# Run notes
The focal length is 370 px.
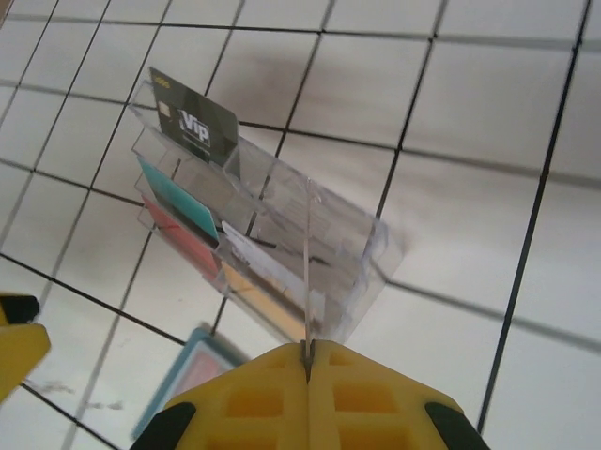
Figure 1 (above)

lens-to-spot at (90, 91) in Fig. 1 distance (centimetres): 43
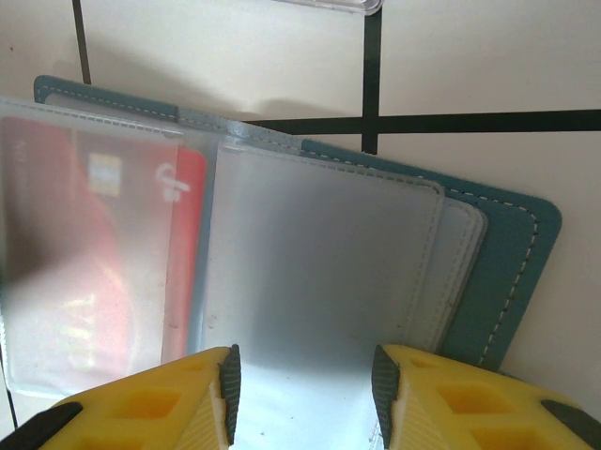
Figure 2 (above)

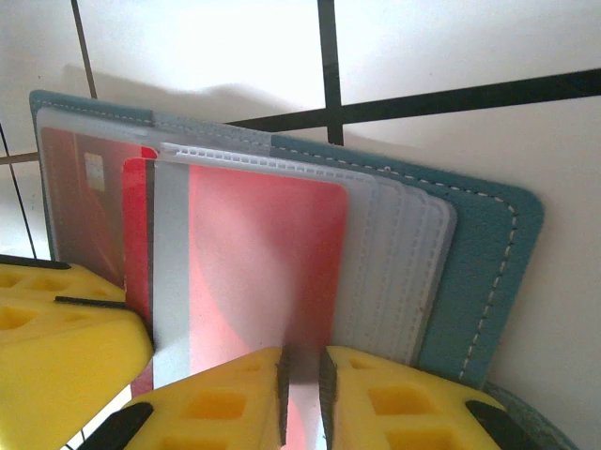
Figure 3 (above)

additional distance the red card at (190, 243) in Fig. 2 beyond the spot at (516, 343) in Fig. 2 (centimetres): 2
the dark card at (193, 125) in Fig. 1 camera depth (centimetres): 24
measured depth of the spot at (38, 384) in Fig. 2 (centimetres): 12
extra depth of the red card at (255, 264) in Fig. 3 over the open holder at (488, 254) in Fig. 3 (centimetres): 2
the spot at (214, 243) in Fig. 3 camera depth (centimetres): 9
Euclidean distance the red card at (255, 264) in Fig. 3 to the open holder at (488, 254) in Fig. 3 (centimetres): 5
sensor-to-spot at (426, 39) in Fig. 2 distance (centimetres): 8
